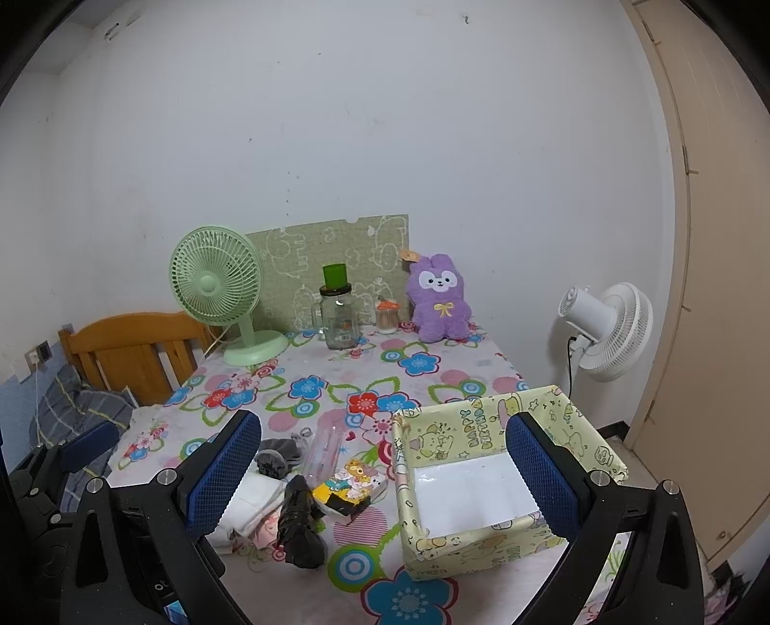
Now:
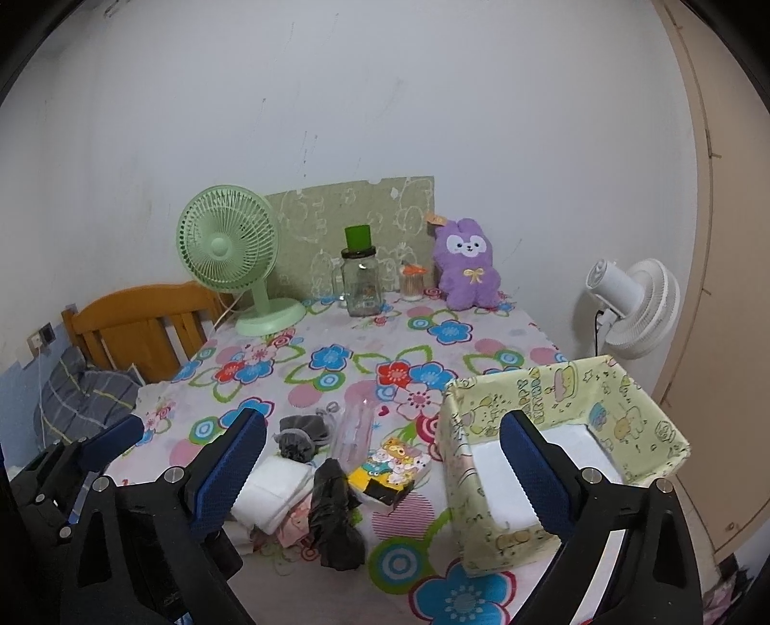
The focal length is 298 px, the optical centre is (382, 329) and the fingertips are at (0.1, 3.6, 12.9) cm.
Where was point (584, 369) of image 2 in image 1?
[529, 399]
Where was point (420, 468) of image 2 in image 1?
[375, 486]
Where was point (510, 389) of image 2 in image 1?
[454, 418]
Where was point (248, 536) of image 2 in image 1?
[227, 538]
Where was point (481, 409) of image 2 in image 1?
[428, 436]
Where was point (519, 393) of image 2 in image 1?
[462, 422]
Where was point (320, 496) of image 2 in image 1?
[287, 505]
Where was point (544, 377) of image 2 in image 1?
[486, 407]
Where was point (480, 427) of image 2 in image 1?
[429, 451]
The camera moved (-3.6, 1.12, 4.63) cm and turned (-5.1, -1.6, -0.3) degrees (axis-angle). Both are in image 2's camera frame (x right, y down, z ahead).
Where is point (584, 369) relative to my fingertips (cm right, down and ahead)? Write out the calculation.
Match in image 1: (529, 399)
Lens distortion: too large to triangulate
Depth: about 25.1 cm
Right of the camera: about 20.7 cm
Down from the camera: about 4.1 cm
From the fingertips = (right, down, depth) - fingertips = (20.7, 4.1, 25.1) - (0.1, 3.6, 12.9) = (20.6, 0.5, 12.2) cm
Between the fingers? no
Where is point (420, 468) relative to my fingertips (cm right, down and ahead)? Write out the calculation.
Match in image 1: (375, 486)
Lens distortion: too large to triangulate
Depth: about 26.0 cm
Right of the camera: about 3.6 cm
Down from the camera: about 13.2 cm
From the fingertips = (right, down, depth) - fingertips = (3.6, 13.2, 26.0) - (0.1, 3.6, 12.9) = (3.5, 9.6, 13.1) cm
Between the fingers? no
